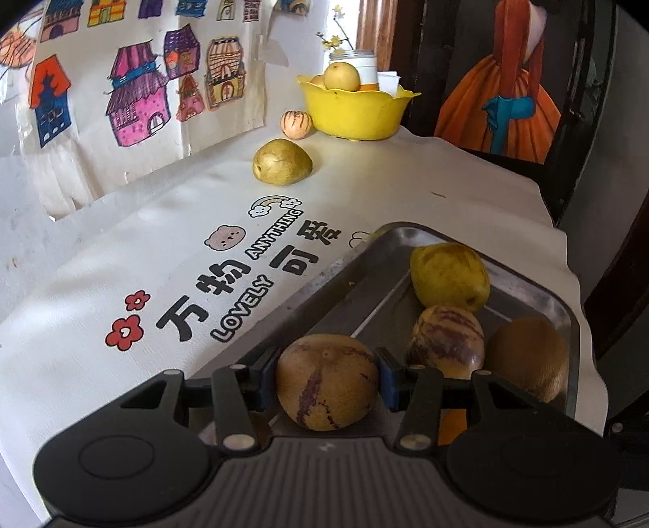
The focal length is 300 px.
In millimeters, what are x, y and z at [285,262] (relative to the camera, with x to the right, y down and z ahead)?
(-33, -15, 244)

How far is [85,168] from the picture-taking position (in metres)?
0.199

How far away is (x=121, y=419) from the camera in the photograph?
5.8 centimetres

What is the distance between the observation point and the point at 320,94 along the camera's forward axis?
1.342 feet

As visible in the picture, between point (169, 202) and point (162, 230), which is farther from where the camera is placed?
point (169, 202)

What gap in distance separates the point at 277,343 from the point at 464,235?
23.6 cm

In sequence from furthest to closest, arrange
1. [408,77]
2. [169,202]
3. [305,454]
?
[408,77] > [169,202] > [305,454]

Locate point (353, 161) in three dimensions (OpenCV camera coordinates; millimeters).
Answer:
(38, -174, 412)

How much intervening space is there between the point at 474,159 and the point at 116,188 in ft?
1.924

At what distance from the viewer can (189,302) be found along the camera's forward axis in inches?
8.03

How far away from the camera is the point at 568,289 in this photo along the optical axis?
0.247m

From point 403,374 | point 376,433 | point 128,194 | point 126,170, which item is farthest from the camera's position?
point 128,194

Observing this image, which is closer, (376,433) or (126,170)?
(376,433)

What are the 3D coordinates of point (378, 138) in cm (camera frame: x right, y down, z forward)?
(9.0, -24.8, 47.6)

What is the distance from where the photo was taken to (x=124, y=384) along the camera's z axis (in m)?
0.149

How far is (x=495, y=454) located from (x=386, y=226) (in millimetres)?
240

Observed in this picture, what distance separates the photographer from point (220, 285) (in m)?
0.219

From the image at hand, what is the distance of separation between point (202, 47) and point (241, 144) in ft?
0.570

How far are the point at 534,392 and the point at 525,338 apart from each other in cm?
3.3

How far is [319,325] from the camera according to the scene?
0.196m

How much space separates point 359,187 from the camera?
0.354 meters

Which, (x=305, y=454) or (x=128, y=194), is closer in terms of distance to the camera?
(x=305, y=454)

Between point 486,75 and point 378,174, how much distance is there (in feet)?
2.288
